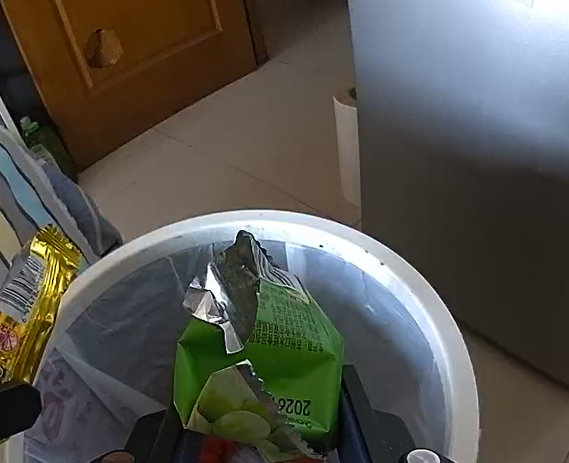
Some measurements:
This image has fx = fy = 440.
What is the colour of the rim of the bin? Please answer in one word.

White

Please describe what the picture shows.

The picture shows a crumpled green snack packet above a lined, round bin, with a shiny gold wrapper at the left edge and a tiled floor, a wooden door and a grey upright surface in the background.

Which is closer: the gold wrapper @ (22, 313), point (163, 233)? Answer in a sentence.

Pretty sure it's the gold wrapper @ (22, 313).

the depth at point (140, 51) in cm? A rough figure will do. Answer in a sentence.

The camera is 124 cm from point (140, 51).

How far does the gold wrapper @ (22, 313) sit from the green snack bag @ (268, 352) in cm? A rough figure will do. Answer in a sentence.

I get 10 cm.

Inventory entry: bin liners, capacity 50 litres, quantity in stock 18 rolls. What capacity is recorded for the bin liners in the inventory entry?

The recorded capacity of the bin liners is 50 litres.

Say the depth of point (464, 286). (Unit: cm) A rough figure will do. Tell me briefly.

Around 63 cm.

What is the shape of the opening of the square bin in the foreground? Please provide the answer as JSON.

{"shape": "round", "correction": "The bin in the foreground is not square; its opening is round."}

